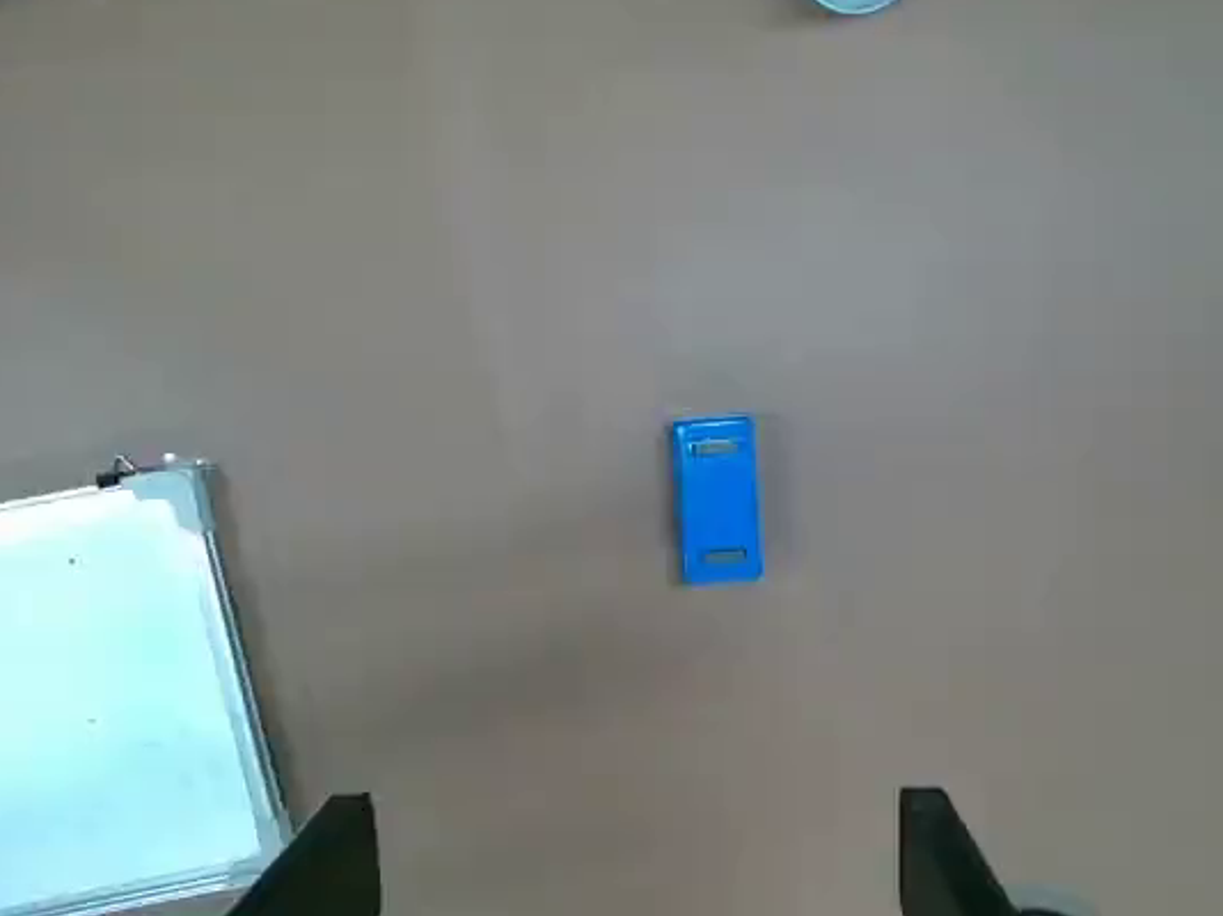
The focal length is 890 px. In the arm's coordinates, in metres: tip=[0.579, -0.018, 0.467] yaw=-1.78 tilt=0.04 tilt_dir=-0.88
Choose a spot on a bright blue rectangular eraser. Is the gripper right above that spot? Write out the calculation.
Bright blue rectangular eraser: pixel (715, 459)
Where the gripper would land: (668, 508)
Offset right in the image ≈ 0.030 m
Offset up in the image ≈ 0.035 m
Image right, in the arm's axes = (cos(yaw), sin(yaw)) = (cos(-1.78), sin(-1.78)) = (-0.208, -0.978)
Image up, in the arm's axes = (-sin(yaw), cos(yaw)) = (0.978, -0.208)
Move = offset right × image right + offset up × image up = 0.030 × (-0.208, -0.978) + 0.035 × (0.978, -0.208) = (0.028, -0.037) m
New position = tip + move = (0.579, -0.018) + (0.028, -0.037) = (0.607, -0.055) m
Length of the move = √(0.028² + (-0.037)²) = 0.046 m
Lined up (within 0.02 m)? 0.046 ≥ 0.02, so no
